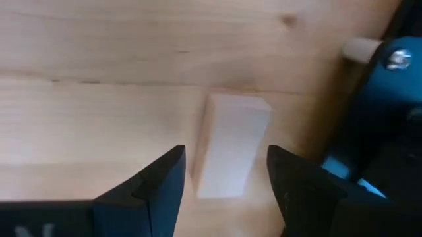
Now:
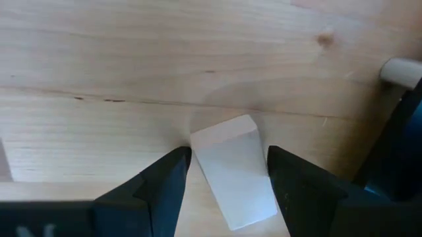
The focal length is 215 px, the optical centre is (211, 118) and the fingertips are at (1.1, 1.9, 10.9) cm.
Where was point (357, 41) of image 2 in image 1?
[319, 21]
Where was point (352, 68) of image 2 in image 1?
[316, 46]
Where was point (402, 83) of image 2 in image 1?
[359, 60]
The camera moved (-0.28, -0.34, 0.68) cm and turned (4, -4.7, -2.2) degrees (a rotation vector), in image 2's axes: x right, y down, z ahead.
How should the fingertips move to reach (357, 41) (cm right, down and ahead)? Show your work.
In image 1: (319, 21)
Lens distortion: small
Corrected for the turn = (319, 21) rotated by (-4, 4.7, 2.2) degrees = (342, 39)
Parallax in x = 342 - 357 = -15 px
Pixels from centre = 342 - 211 = 131 px
Depth = (focal length * move right - pixels from centre * move ahead) / parallax = (215 * (-0.28) - 131 * 0.68) / (-15) = (-60.2 - 89.08) / (-15) = -149.28 / (-15) = 10.0 cm
Right of the camera ~ 6.9 cm
Down from the camera ~ -3.6 cm
From the fingertips = (right, down, depth) - fingertips = (6.9, -3.6, 10.0) - (1.1, 1.9, 10.9) = (5.8, -5.5, -0.9) cm
Would the fingertips close on that exact spot? no
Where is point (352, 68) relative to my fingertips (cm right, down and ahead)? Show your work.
In image 1: (316, 46)
Lens distortion: small, but there's too little parallax to triangulate reliably
Depth ~ 10.3 cm
Right of the camera = (x - centre x) * depth / focal length = (352 - 211) * 10.3 / 215 = 6.8 cm
Down from the camera = (y - centre y) * depth / focal length = (68 - 118) * 10.3 / 215 = -2.4 cm
From the fingertips = (right, down, depth) - fingertips = (6.8, -2.4, 10.3) - (1.1, 1.9, 10.9) = (5.7, -4.3, -0.6) cm
Would the fingertips close on that exact spot? no
